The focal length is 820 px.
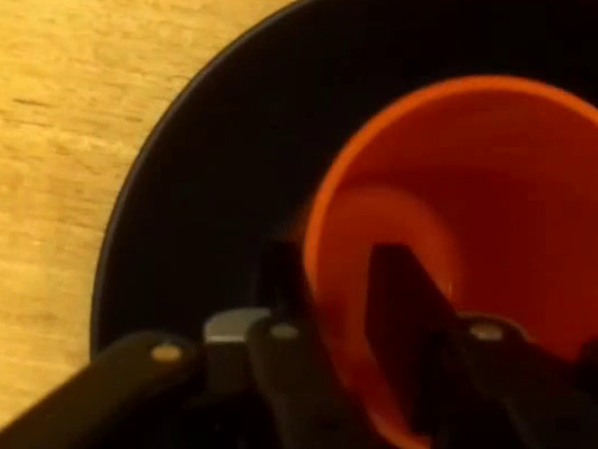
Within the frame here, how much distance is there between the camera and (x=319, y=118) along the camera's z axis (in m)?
0.234

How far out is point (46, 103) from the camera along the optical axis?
0.813 ft

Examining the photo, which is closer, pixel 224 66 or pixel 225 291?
pixel 224 66

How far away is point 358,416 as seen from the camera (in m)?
0.101

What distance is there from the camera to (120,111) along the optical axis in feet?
0.822

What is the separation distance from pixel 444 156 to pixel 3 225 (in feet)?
0.442

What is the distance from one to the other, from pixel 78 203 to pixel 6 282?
0.033 metres

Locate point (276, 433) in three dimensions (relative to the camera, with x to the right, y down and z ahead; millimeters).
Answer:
(-3, 24, 96)

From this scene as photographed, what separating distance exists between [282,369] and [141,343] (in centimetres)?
2.1

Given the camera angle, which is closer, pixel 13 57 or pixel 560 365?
pixel 560 365

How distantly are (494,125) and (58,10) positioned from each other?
0.475ft

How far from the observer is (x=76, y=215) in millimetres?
247

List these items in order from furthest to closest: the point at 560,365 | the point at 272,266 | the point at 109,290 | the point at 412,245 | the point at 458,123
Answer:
the point at 412,245, the point at 109,290, the point at 458,123, the point at 272,266, the point at 560,365

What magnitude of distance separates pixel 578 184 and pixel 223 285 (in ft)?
0.335

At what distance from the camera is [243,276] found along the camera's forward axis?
244 mm

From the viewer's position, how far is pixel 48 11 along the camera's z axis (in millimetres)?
249

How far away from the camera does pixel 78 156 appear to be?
0.248 metres

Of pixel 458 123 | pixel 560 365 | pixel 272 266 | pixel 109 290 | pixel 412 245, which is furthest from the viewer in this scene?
pixel 412 245

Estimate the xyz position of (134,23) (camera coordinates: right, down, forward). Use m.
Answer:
(-0.052, -0.063, 0.253)

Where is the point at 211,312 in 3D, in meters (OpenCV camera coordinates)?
(-0.026, 0.026, 0.236)

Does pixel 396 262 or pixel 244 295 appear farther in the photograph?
pixel 244 295

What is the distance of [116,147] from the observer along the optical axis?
0.820 feet

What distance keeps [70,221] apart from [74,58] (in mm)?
51
